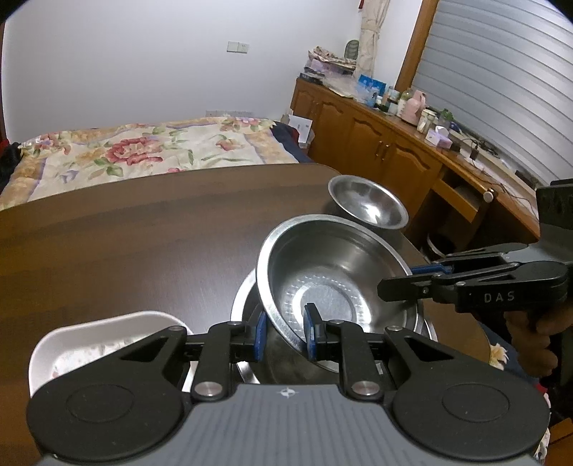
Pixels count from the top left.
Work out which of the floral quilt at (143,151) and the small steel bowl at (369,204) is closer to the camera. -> The closer one is the small steel bowl.
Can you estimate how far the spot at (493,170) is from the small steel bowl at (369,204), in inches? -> My estimate is 53.1 in.
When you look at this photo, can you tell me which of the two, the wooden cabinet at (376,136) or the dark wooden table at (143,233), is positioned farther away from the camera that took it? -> That's the wooden cabinet.
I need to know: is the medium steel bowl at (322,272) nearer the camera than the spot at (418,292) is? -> no
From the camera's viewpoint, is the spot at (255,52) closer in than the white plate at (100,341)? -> no
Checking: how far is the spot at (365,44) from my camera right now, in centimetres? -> Roughly 161.7 cm from the viewpoint.
